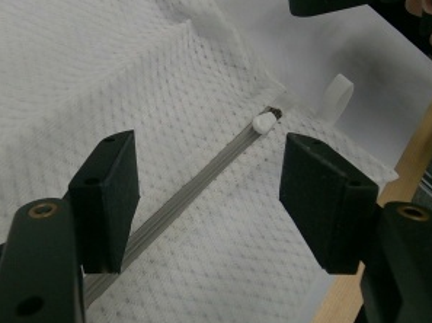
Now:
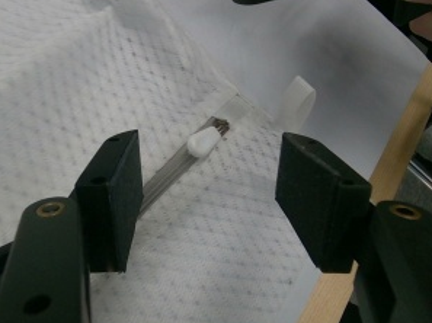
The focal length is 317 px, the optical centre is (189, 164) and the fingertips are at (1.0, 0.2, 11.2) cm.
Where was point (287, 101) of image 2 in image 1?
[326, 98]
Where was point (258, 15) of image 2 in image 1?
[299, 31]
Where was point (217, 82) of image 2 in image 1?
[270, 81]
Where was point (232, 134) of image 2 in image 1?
[284, 119]
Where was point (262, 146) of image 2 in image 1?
[308, 130]
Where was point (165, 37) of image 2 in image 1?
[231, 43]
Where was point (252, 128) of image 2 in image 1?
[299, 117]
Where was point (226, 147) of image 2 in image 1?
[280, 128]
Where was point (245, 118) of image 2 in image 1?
[293, 109]
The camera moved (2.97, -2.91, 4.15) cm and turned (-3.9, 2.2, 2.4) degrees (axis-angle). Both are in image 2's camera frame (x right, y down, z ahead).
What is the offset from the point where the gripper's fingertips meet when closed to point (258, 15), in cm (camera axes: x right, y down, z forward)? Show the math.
In image 1: (299, 31)
Lens distortion: small
Corrected for the turn = (299, 31) rotated by (3.9, -2.2, -2.4) degrees = (283, 2)
Disparity in x = 283 - 258 = 25 px
Pixels from centre = 283 - 189 = 94 px
Depth = (focal length * move right - pixels from centre * move ahead) / disparity = (317 * 2.97 - 94 * 4.15) / 25 = (941.49 - 390.1) / 25 = 551.39 / 25 = 22.1 cm
Right of the camera: about 4.8 cm
Down from the camera: about -10.5 cm
From the fingertips = (right, down, depth) - fingertips = (4.8, -10.5, 22.1) - (1.0, 0.2, 11.2) = (3.8, -10.7, 10.9) cm
Between the fingers? no
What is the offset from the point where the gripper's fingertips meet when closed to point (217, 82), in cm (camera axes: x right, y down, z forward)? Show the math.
In image 1: (270, 81)
Lens distortion: small
Corrected for the turn = (270, 81) rotated by (3.9, -2.2, -2.4) degrees = (255, 55)
Disparity in x = 255 - 217 = 38 px
Pixels from centre = 255 - 189 = 66 px
Depth = (focal length * move right - pixels from centre * move ahead) / disparity = (317 * 2.97 - 66 * 4.15) / 38 = (941.49 - 273.9) / 38 = 667.59 / 38 = 17.6 cm
Right of the camera = (x - centre x) * depth / focal length = (217 - 189) * 17.6 / 317 = 1.6 cm
Down from the camera = (y - centre y) * depth / focal length = (82 - 164) * 17.6 / 317 = -4.6 cm
From the fingertips = (right, down, depth) - fingertips = (1.6, -4.6, 17.6) - (1.0, 0.2, 11.2) = (0.6, -4.8, 6.4) cm
Between the fingers? no
